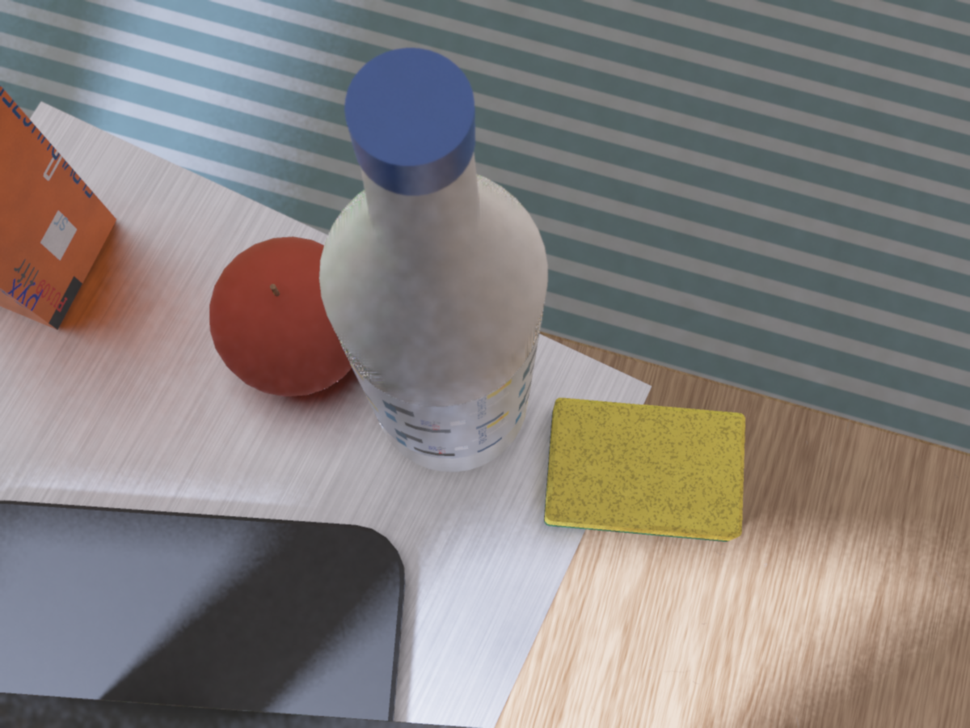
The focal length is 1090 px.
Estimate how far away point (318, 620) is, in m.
0.51
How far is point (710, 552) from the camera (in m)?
0.52
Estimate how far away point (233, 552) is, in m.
0.51
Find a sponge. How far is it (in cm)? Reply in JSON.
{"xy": [646, 470], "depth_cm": 50.8}
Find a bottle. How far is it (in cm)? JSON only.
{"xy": [432, 269], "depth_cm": 31.1}
